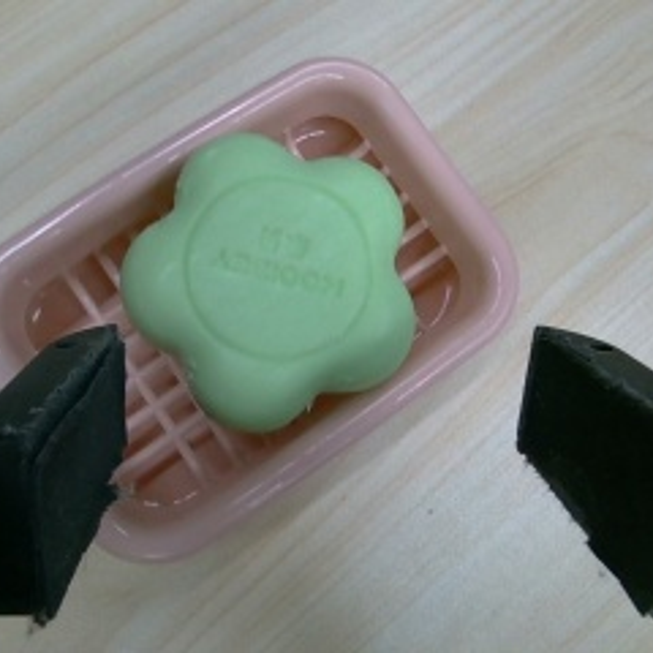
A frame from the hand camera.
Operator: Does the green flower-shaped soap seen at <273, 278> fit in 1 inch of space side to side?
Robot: no
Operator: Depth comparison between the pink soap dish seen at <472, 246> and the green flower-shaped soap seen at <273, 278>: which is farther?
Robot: the pink soap dish
